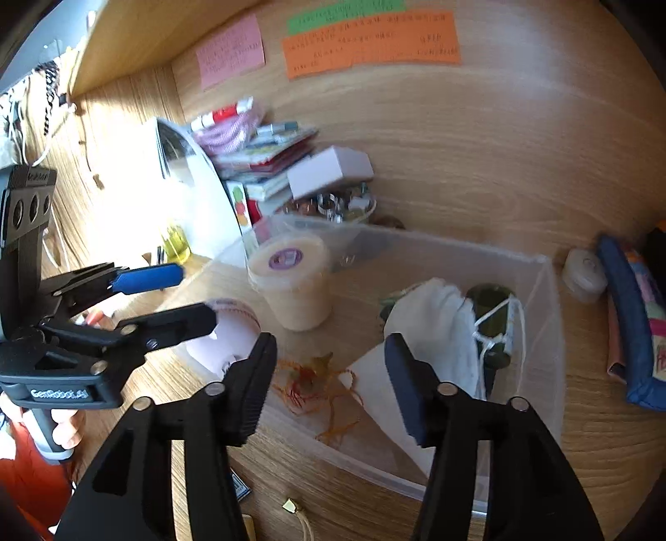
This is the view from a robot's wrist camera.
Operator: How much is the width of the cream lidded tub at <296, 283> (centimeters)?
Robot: 6.3 centimeters
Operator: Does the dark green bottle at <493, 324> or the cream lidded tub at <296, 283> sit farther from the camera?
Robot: the cream lidded tub
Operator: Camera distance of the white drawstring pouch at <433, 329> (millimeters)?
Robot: 121 millimeters
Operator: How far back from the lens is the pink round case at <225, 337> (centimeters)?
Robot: 16.9 centimeters
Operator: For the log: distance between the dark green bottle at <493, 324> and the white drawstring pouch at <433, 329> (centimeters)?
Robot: 5.0 centimeters
